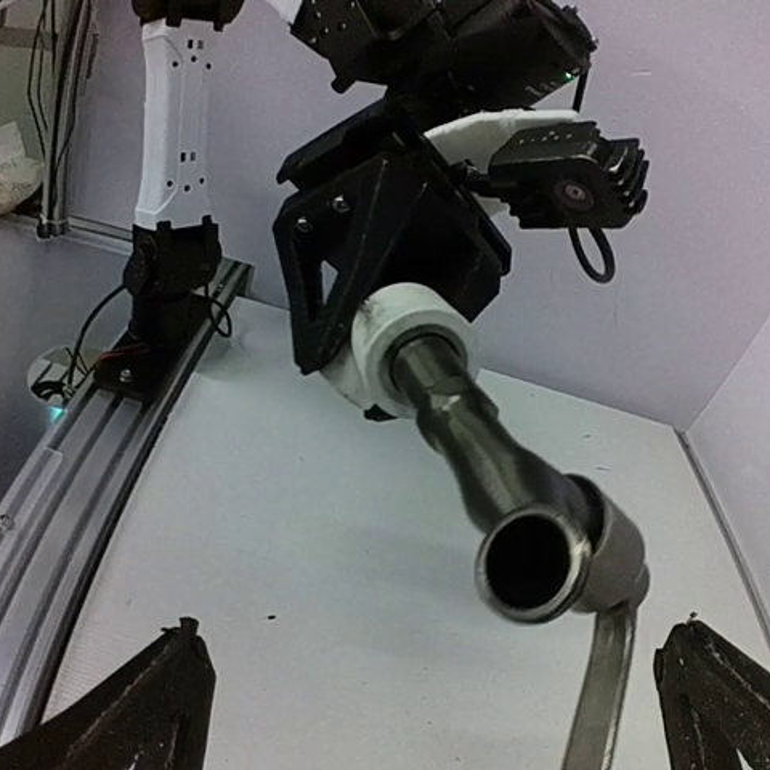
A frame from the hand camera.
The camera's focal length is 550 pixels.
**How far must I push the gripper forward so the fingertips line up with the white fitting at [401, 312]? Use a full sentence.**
Along where the gripper points, the separation between its tips and the white fitting at [401, 312] is 9.4 centimeters.

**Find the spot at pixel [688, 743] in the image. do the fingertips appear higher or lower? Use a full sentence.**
The fingertips are higher in the image.

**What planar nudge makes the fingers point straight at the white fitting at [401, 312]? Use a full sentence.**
For the TCP to aim directly at the white fitting at [401, 312], the required in-plane correction is 1.2 centimeters left and 3.5 centimeters up.

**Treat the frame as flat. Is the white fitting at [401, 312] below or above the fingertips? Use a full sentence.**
The white fitting at [401, 312] appears above the fingertips in the frame.

